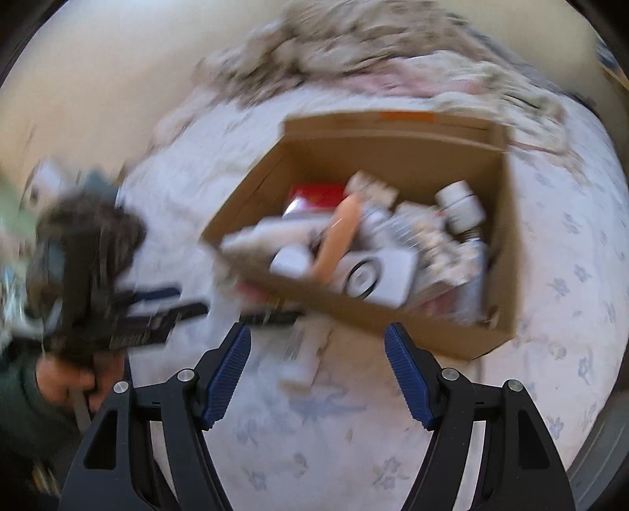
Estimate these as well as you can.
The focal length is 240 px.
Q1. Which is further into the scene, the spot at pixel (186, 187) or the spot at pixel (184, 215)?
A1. The spot at pixel (186, 187)

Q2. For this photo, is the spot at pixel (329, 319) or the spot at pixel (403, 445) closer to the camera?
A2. The spot at pixel (403, 445)

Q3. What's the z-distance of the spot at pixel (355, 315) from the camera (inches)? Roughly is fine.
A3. 8 inches

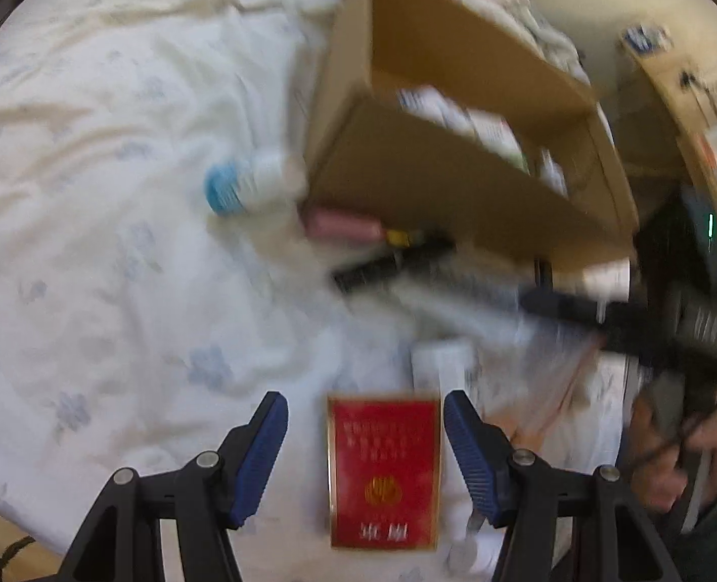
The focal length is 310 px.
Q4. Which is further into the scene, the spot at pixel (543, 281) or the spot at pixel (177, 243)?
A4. The spot at pixel (543, 281)

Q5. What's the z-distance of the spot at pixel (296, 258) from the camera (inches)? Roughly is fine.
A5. 7 inches

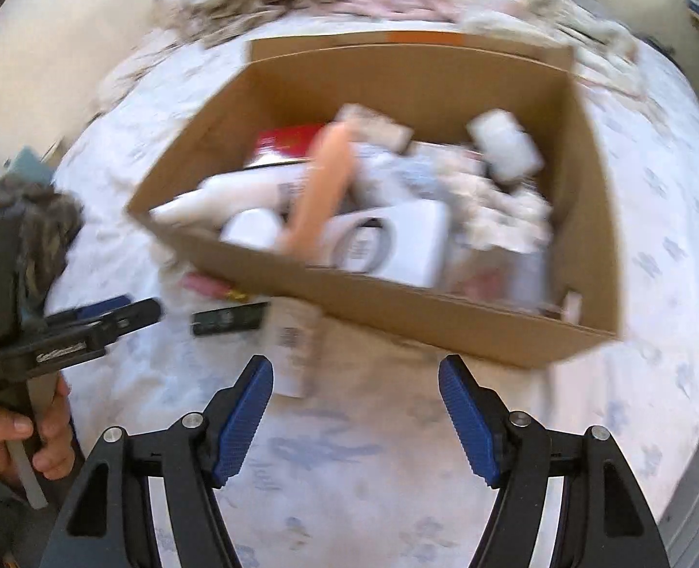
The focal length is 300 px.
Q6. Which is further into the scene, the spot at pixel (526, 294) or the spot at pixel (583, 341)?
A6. The spot at pixel (526, 294)

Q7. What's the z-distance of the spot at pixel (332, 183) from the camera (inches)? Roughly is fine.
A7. 7 inches

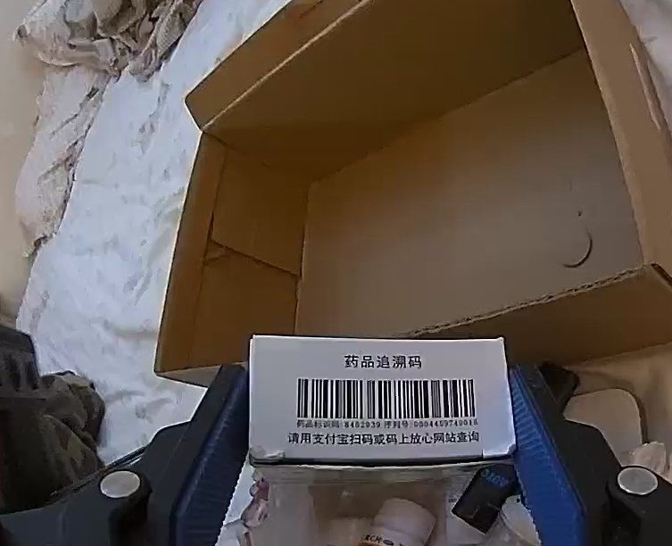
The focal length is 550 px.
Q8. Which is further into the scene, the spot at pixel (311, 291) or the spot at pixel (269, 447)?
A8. The spot at pixel (311, 291)

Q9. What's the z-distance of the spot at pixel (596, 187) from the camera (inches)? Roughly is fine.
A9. 10 inches

